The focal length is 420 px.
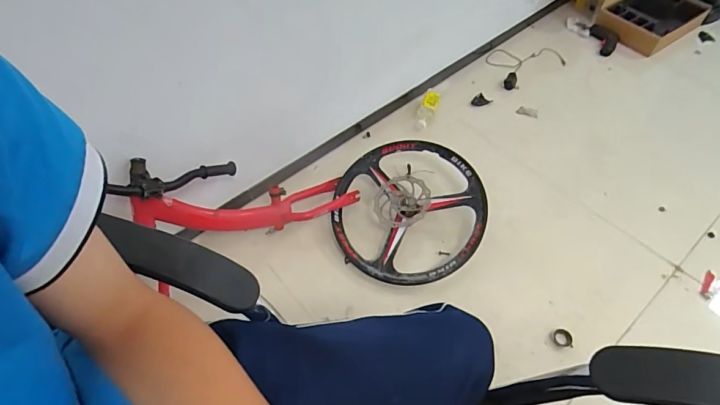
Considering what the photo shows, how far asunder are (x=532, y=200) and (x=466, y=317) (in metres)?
0.924

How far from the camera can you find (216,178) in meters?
1.049

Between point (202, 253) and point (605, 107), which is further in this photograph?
point (605, 107)

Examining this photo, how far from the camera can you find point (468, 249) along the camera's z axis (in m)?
1.070

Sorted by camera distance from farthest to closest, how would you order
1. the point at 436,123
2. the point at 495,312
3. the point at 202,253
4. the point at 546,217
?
the point at 436,123
the point at 546,217
the point at 495,312
the point at 202,253

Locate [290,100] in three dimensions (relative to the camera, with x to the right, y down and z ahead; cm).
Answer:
(-21.7, -32.0, 131.6)

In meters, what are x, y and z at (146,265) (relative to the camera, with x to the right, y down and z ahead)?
(-0.196, 0.058, 0.386)

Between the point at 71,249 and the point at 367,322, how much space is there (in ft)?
1.027

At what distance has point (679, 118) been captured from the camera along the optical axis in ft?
4.640

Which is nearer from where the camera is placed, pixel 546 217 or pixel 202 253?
pixel 202 253

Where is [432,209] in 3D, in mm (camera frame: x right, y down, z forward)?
(198, 19, 1150)

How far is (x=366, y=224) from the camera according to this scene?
121.4 centimetres

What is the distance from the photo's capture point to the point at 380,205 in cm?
118.0

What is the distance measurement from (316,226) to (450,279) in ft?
1.326

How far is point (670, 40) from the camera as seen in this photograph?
5.357 ft

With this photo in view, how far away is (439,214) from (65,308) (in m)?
0.965

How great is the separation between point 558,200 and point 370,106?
66.6 centimetres

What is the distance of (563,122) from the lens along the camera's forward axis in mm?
1458

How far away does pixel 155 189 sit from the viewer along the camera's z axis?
2.867 feet

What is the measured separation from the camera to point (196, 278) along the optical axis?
15.68 inches

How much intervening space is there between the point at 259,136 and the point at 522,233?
0.878 metres

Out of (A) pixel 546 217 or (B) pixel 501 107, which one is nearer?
(A) pixel 546 217

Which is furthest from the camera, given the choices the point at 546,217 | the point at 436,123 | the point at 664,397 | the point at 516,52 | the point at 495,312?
the point at 516,52
